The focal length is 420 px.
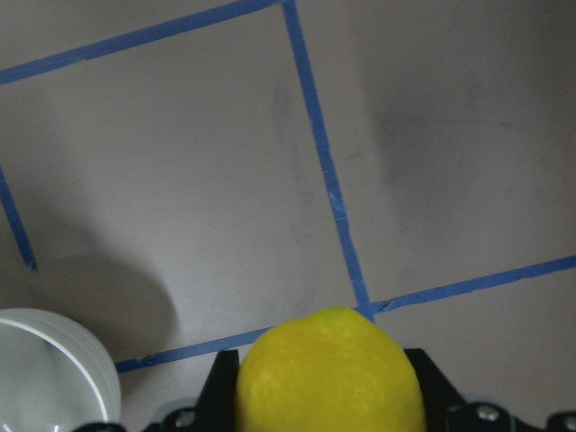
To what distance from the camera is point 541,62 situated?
0.295m

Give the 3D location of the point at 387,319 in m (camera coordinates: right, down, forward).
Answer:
(0.079, 0.082, 0.334)

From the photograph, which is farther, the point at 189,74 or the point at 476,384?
the point at 476,384

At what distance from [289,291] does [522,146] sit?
0.666 feet

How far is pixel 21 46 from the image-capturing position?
305 millimetres

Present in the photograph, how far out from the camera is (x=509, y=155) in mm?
308

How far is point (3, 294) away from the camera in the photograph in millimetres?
340

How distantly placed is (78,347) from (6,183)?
0.464 feet

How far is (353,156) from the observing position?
311 millimetres

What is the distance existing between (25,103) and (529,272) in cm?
39.9

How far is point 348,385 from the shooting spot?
0.414ft

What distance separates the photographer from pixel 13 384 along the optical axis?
348 millimetres

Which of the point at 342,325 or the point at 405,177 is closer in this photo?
the point at 342,325

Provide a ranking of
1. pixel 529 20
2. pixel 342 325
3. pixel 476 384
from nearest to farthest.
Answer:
1. pixel 342 325
2. pixel 529 20
3. pixel 476 384

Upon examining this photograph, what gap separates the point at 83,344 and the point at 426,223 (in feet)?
0.849

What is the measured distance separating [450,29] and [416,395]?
0.256 metres

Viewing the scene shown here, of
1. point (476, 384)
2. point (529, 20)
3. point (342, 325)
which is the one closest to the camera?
point (342, 325)

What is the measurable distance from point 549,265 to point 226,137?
0.263m

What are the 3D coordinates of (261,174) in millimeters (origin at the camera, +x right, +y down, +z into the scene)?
(-20, -31, 316)

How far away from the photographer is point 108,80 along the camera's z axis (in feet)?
1.005

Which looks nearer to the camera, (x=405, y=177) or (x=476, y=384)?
(x=405, y=177)

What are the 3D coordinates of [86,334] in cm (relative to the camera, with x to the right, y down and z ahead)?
(-14.4, 8.4, 30.2)

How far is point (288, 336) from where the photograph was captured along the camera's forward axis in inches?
5.60
